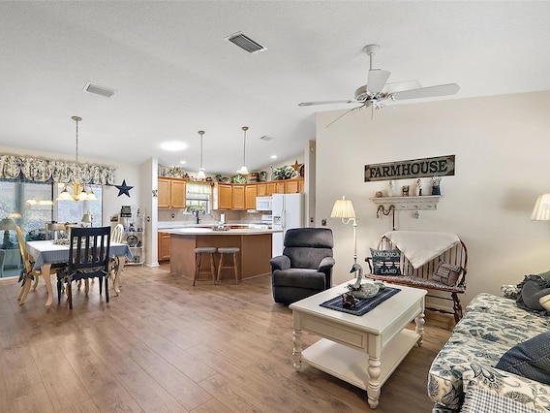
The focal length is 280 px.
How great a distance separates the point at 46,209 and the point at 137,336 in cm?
435

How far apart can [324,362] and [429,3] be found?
9.22 ft

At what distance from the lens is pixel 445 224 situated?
3742mm

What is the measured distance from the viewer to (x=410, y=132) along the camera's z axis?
158 inches

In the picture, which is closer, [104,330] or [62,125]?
[104,330]

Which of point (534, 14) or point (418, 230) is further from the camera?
point (418, 230)

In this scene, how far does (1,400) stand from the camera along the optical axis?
182 cm

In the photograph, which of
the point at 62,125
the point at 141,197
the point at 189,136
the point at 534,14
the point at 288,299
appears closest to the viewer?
the point at 534,14

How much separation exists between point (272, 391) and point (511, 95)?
13.5ft

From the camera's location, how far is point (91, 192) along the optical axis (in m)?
4.47

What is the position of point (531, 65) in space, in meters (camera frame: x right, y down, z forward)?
(2.52, -1.39, 2.81)

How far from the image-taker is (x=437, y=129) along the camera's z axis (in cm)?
381

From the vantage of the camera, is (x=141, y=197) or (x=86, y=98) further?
(x=141, y=197)

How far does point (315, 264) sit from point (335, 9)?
9.80 ft

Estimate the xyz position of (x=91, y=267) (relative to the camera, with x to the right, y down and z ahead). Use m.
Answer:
(-2.45, 0.81, 3.66)

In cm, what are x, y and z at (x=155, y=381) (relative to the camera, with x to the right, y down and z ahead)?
(-89, 130, 205)

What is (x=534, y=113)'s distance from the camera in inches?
129

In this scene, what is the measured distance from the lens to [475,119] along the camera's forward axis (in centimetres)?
357

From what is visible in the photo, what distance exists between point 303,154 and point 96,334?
585cm

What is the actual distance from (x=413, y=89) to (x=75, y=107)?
431cm

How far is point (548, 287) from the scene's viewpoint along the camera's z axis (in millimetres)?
2327

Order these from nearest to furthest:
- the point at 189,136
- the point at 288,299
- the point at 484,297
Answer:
the point at 484,297, the point at 288,299, the point at 189,136

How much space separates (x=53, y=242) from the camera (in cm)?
418
